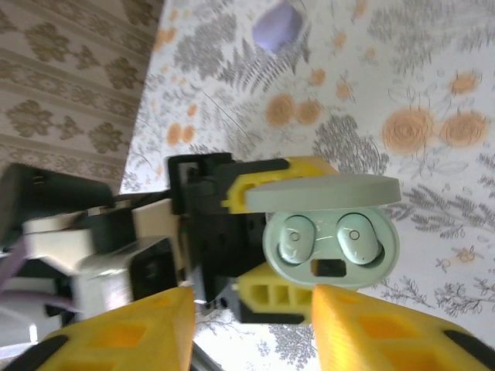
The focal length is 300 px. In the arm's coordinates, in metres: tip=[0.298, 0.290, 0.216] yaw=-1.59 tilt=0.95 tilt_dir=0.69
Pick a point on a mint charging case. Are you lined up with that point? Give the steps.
Mint charging case: pixel (332, 239)
Where the gripper would land, going straight down: (421, 269)
Gap right in the picture ~ 0.003 m
Gap up in the picture ~ 0.019 m
Picture right, in the arm's axes = (cos(yaw), sin(yaw)) = (cos(-1.59), sin(-1.59)) = (-0.019, -1.000)
Picture up, in the arm's axes = (-sin(yaw), cos(yaw)) = (1.000, -0.019)
Move = gap right * picture right + gap up * picture up = 0.003 * (-0.019, -1.000) + 0.019 * (1.000, -0.019) = (0.019, -0.003) m
New position = tip + move = (0.298, 0.290) + (0.019, -0.003) = (0.317, 0.287) m
Length of the move = sqrt(0.019**2 + (-0.003)**2) = 0.019 m
Lined up (within 0.02 m)? 0.019 < 0.02, so yes
